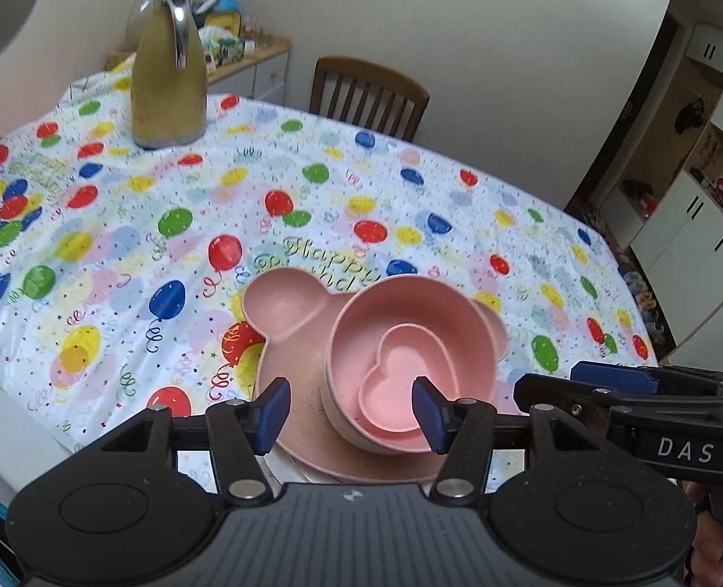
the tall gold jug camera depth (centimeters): 42
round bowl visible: Yes.
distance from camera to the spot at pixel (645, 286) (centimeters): 196
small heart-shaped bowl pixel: (393, 397)
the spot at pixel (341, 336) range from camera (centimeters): 22
